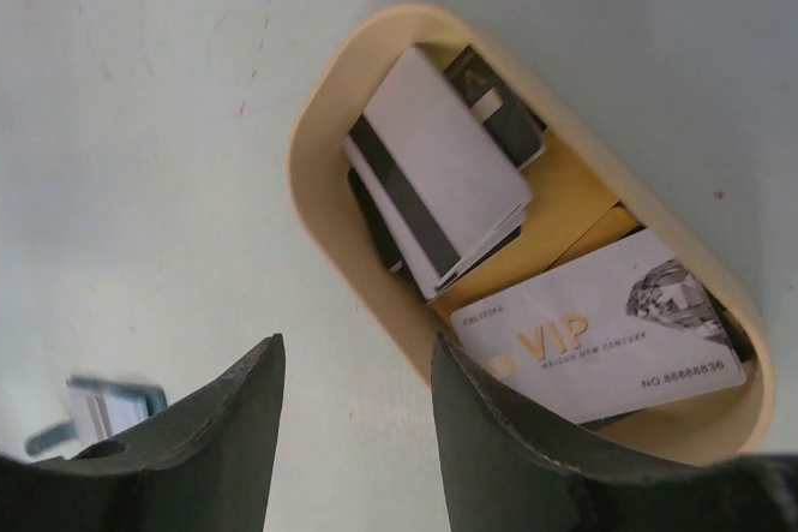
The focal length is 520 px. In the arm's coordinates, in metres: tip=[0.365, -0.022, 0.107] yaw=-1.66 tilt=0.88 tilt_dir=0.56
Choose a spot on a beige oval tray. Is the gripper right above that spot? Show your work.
Beige oval tray: pixel (695, 431)
Spot straight below the gripper: (468, 294)
Offset right in the picture ≈ 0.083 m
Offset up in the picture ≈ -0.035 m
Picture right, in the arm's axes = (cos(yaw), sin(yaw)) = (cos(-1.66), sin(-1.66)) = (-0.089, -0.996)
Picture up, in the arm's axes = (-sin(yaw), cos(yaw)) = (0.996, -0.089)
Move = offset right × picture right + offset up × picture up = 0.083 × (-0.089, -0.996) + (-0.035) × (0.996, -0.089) = (-0.042, -0.080) m
New position = tip + move = (0.365, -0.022) + (-0.042, -0.080) = (0.323, -0.102) m
Distance to move = √((-0.042)² + (-0.080)²) = 0.090 m
Lined up (within 0.02 m)? 0.090 ≥ 0.02, so no
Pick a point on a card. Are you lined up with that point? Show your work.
Card: pixel (603, 339)
Spot straight below the gripper: (468, 294)
Offset right in the picture ≈ 0.052 m
Offset up in the picture ≈ -0.007 m
Picture right, in the arm's axes = (cos(yaw), sin(yaw)) = (cos(-1.66), sin(-1.66)) = (-0.089, -0.996)
Picture up, in the arm's axes = (-sin(yaw), cos(yaw)) = (0.996, -0.089)
Move = offset right × picture right + offset up × picture up = 0.052 × (-0.089, -0.996) + (-0.007) × (0.996, -0.089) = (-0.012, -0.051) m
New position = tip + move = (0.365, -0.022) + (-0.012, -0.051) = (0.353, -0.073) m
Distance to move = √((-0.012)² + (-0.051)²) = 0.052 m
Lined up (within 0.02 m)? 0.052 ≥ 0.02, so no
